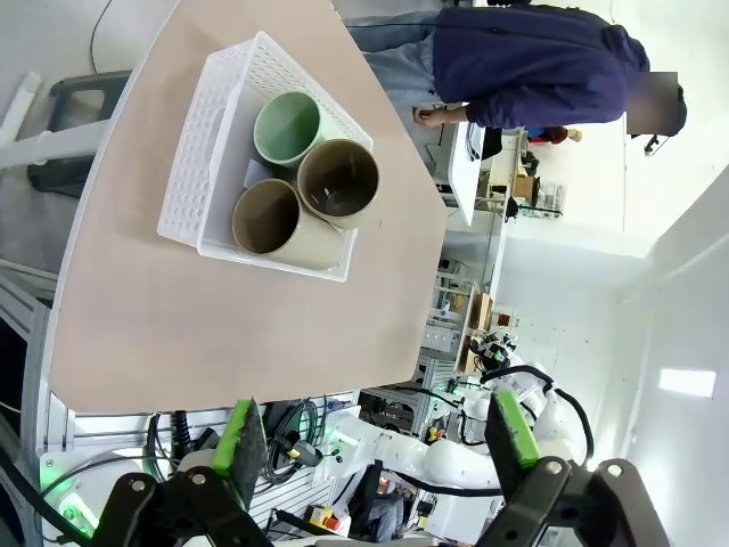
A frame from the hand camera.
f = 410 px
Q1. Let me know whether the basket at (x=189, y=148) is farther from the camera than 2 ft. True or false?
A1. False.

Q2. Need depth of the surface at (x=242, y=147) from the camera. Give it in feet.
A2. 1.5 ft.

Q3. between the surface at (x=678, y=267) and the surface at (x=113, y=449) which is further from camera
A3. The surface at (x=678, y=267).

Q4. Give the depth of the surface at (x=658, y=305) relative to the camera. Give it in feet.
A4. 11.1 ft.

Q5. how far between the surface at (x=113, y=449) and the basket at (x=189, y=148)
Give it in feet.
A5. 1.4 ft.

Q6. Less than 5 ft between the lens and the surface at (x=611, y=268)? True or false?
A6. False.

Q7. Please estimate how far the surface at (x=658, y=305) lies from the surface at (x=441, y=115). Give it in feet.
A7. 11.8 ft.

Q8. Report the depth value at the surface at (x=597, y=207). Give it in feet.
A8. 12.8 ft.

